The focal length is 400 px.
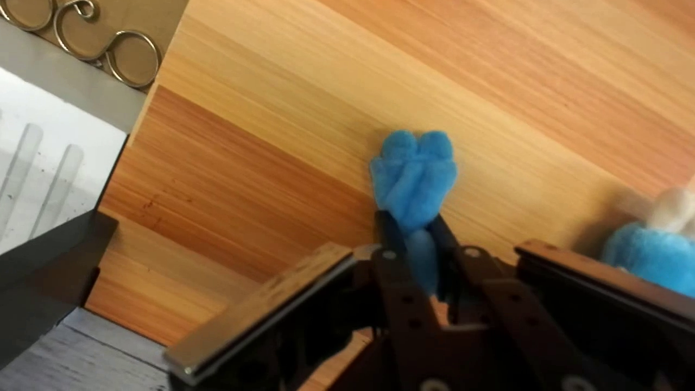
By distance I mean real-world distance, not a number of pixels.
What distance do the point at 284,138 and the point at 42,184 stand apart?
12.1cm

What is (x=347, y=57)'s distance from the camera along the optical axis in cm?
17.6

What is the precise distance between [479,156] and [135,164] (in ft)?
0.526

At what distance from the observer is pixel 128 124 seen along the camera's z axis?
0.198 m

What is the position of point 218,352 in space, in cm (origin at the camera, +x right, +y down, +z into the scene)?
(-2.7, 3.3, 8.4)

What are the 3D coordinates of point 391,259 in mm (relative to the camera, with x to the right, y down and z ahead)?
(13, 19, 121)

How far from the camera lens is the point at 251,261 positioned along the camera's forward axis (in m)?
0.197

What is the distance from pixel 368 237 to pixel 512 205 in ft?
0.233

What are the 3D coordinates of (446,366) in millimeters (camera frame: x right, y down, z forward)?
(18, 31, 73)

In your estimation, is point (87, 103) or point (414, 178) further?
point (87, 103)

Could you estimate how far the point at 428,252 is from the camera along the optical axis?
0.481 ft

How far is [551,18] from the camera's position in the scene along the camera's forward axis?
17.3cm

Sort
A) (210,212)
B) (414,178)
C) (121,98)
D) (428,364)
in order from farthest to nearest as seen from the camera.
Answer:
(121,98) > (210,212) > (414,178) > (428,364)

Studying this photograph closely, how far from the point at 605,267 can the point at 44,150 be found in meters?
0.236

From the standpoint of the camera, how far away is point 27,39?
0.243m

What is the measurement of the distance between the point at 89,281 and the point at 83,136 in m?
0.069

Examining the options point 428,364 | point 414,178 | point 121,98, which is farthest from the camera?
point 121,98

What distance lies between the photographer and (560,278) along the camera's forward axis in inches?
4.57

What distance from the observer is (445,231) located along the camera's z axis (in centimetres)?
15.1

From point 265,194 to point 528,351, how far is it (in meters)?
0.139

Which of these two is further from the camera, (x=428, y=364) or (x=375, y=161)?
(x=375, y=161)

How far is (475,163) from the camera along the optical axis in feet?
0.615

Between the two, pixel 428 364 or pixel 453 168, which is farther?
pixel 453 168
